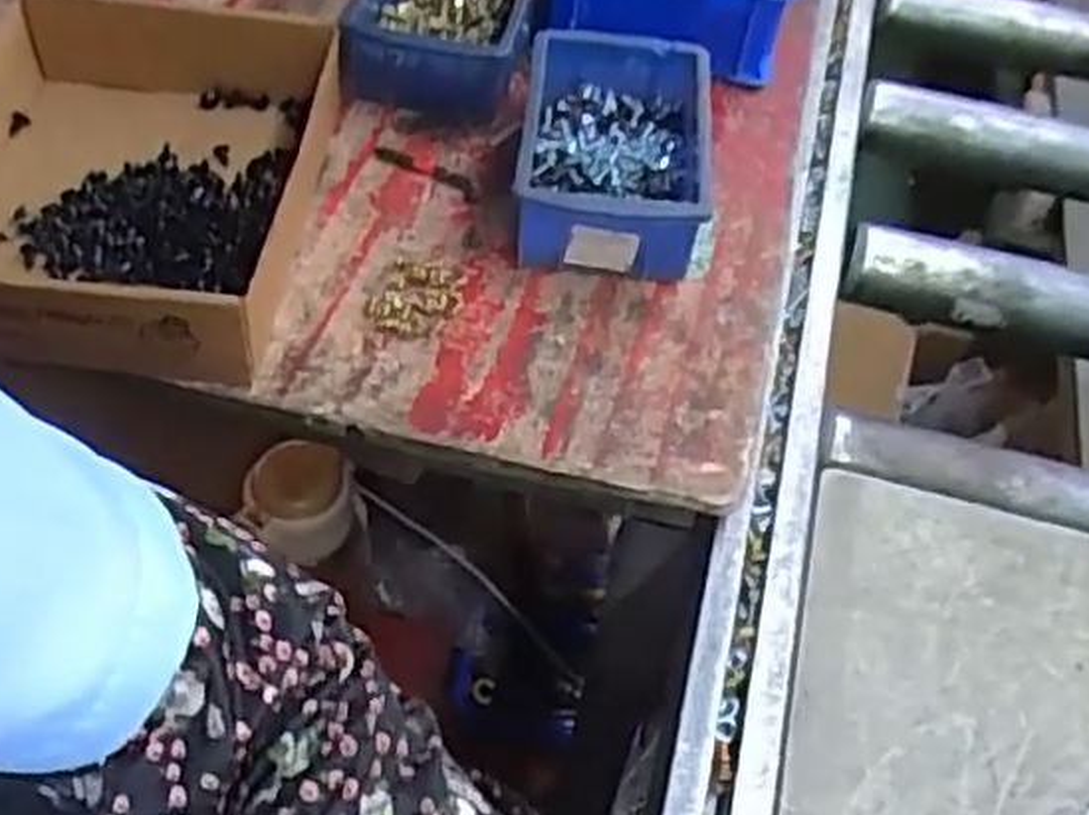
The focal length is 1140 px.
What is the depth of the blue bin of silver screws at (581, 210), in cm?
59.8
